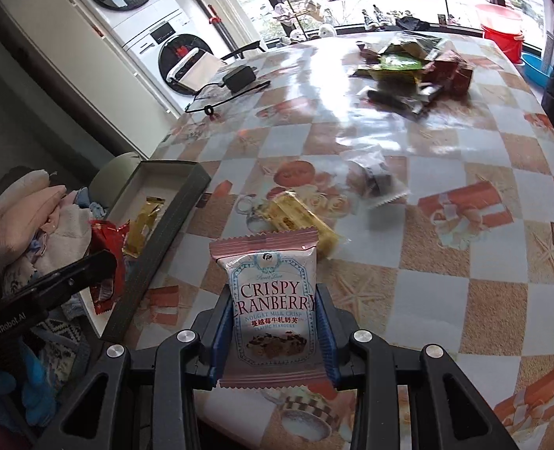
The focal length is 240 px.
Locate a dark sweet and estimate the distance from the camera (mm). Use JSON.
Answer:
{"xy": [374, 183], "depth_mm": 209}

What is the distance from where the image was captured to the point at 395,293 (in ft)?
0.58

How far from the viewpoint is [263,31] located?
1.61m

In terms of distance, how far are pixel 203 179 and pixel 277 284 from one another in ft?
0.89

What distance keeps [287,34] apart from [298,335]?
7.160 ft

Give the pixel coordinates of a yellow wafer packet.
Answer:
[304, 223]

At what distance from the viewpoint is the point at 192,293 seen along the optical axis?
0.855 feet

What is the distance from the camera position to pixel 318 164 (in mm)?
275

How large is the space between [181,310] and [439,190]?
307 millimetres

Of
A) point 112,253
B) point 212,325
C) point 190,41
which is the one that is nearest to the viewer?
point 212,325

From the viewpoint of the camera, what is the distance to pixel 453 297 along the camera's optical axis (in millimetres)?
151

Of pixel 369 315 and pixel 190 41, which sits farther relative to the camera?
pixel 190 41

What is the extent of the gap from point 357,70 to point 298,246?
0.37 meters

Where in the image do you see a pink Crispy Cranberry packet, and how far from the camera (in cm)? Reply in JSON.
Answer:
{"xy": [270, 297], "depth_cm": 10.7}

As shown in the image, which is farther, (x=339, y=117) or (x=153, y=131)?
(x=153, y=131)

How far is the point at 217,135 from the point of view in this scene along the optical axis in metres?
0.41

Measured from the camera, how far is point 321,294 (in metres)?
0.11

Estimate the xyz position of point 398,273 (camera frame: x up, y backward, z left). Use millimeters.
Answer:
(-40, -182, -102)

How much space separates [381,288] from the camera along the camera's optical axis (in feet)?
0.60

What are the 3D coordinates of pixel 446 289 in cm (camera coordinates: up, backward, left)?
(-5.2, -15.7, -13.8)
